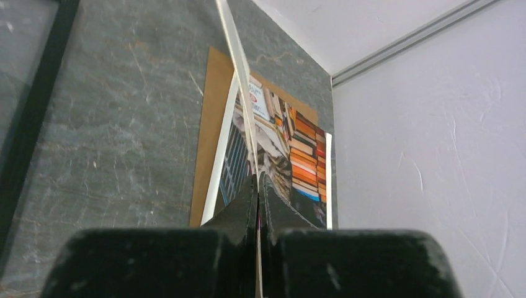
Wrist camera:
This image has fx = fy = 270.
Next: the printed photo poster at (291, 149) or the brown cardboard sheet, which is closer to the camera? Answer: the brown cardboard sheet
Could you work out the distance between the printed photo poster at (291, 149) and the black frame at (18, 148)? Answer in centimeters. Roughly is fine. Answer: 40 cm
